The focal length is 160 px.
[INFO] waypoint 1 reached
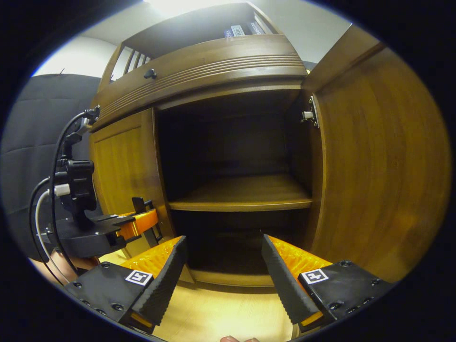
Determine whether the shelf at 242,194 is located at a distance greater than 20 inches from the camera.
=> No.
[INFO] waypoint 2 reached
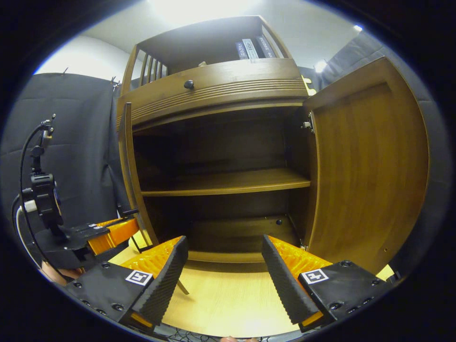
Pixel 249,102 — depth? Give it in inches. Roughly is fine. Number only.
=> 9
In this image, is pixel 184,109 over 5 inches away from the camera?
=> Yes.
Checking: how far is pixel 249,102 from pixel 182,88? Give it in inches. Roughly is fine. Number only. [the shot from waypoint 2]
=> 4
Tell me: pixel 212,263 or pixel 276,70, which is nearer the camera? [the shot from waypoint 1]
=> pixel 276,70
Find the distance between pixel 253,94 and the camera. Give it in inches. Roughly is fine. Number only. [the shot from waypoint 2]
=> 8
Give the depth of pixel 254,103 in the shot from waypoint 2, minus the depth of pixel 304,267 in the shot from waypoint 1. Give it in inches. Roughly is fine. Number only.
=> 6
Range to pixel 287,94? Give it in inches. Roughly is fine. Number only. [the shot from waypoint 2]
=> 8
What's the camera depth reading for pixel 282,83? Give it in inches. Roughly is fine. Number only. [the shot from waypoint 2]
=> 8
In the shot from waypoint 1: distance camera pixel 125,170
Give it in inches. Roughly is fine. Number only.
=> 10
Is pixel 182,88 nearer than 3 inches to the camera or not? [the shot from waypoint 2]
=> No.
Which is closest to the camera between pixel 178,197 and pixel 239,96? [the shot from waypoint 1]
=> pixel 239,96
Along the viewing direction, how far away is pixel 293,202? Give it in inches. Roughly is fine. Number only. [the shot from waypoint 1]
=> 9
